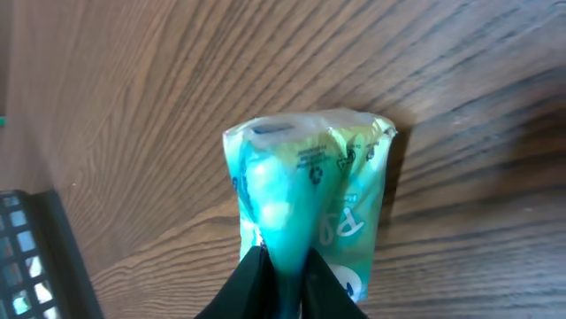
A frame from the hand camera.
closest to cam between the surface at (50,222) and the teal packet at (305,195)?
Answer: The teal packet at (305,195).
